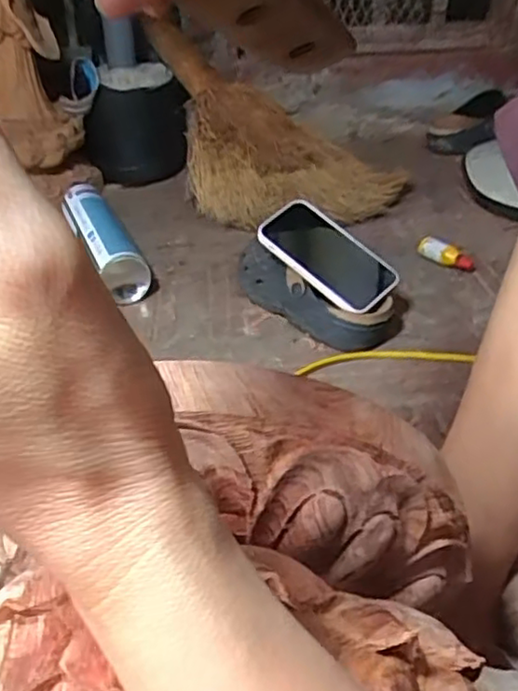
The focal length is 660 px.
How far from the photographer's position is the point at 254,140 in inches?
39.37

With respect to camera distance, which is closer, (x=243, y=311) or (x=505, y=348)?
(x=505, y=348)

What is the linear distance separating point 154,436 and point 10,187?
0.054 meters

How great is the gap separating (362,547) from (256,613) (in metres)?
0.140

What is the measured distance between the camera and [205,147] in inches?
38.64

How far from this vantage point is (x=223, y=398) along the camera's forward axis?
0.252m

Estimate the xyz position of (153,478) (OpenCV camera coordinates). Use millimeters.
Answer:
(-21, 27, 130)

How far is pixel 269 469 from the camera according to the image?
0.252m

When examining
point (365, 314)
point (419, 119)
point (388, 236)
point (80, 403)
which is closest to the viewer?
point (80, 403)

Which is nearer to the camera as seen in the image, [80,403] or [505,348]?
[80,403]

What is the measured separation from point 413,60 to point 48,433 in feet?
4.194

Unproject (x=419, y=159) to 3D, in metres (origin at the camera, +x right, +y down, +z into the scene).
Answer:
(0.271, -0.315, 1.206)

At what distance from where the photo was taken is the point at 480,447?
1.193 ft

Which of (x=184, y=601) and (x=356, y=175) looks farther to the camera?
(x=356, y=175)

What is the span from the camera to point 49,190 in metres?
0.994

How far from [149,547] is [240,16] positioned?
237 millimetres

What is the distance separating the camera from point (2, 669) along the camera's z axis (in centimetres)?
19.8

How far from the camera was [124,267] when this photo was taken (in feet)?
2.511

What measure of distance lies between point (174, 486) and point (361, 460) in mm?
142

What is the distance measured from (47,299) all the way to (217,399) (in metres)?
0.141

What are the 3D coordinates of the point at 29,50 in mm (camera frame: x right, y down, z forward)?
(-328, -416, 939)

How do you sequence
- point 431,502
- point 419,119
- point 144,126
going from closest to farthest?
point 431,502 < point 144,126 < point 419,119

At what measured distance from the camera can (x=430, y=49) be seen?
4.083 feet
